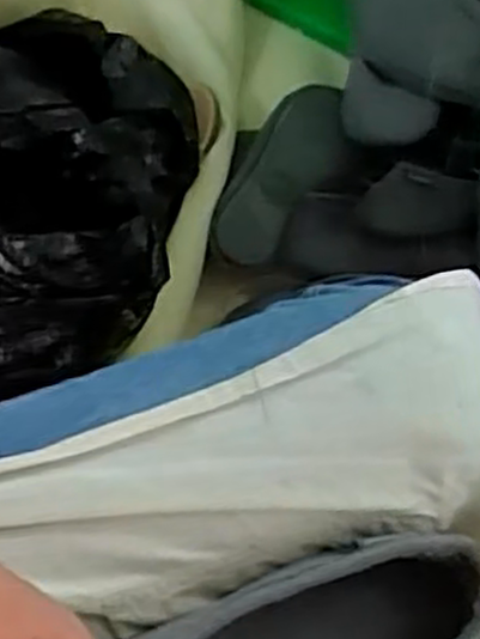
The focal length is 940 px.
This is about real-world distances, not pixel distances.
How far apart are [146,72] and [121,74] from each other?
0.021 meters

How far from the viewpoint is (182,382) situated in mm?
403

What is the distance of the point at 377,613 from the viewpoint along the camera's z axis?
40.2cm

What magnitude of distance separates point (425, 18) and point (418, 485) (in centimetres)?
58.4

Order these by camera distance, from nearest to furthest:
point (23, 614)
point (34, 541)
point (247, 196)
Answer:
point (23, 614) → point (34, 541) → point (247, 196)

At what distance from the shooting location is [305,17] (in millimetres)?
1038

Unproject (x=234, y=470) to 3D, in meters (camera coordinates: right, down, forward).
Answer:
(-0.002, 0.061, 0.384)

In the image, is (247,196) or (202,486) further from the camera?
(247,196)

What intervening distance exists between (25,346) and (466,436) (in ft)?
1.038

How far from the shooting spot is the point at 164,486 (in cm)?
38.2

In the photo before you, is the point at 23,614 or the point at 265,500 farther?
the point at 265,500

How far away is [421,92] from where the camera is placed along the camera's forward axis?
0.885 m

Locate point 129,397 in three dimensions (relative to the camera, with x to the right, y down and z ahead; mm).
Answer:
(-46, 33, 402)

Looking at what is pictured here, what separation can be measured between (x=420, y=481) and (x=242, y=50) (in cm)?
72.9

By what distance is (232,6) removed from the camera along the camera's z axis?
1035 mm

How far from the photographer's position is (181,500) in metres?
0.381

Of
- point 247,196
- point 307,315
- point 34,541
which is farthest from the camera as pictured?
point 247,196

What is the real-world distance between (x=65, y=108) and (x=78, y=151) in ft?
0.098

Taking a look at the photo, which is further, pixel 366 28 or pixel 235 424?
pixel 366 28

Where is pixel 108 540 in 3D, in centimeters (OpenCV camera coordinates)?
(-5.1, 8.7, 37.8)

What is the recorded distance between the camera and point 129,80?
783 mm

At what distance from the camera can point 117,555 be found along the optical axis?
37.8cm

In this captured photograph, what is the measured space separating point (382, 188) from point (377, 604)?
0.502m
